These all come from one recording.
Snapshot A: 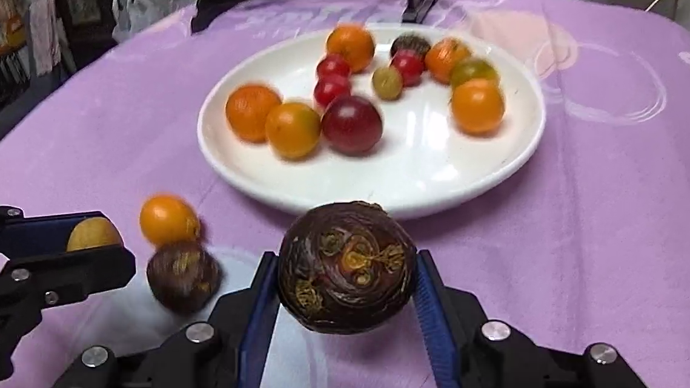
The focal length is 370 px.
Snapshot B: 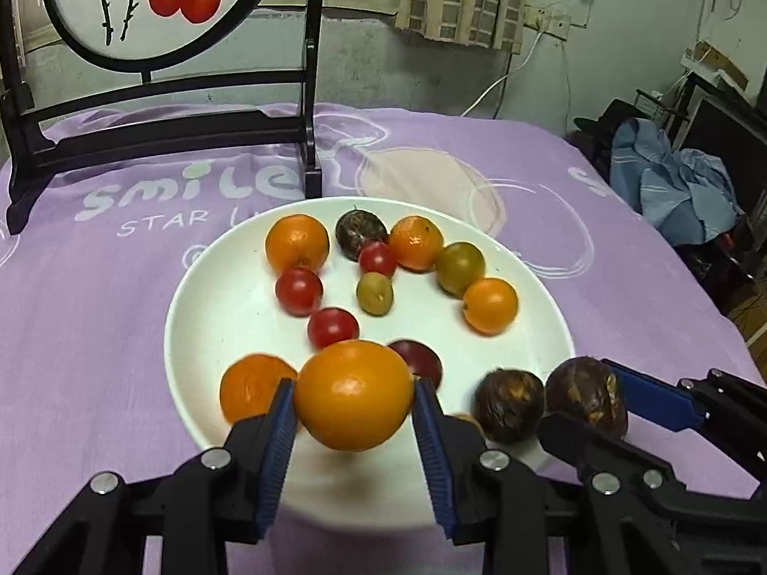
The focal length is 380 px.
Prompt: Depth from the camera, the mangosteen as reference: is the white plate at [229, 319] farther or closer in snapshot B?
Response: farther

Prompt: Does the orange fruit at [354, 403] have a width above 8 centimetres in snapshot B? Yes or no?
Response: no

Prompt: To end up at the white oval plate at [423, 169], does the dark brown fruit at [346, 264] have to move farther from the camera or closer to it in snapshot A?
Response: farther

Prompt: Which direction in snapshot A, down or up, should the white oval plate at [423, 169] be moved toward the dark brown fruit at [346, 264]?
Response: down

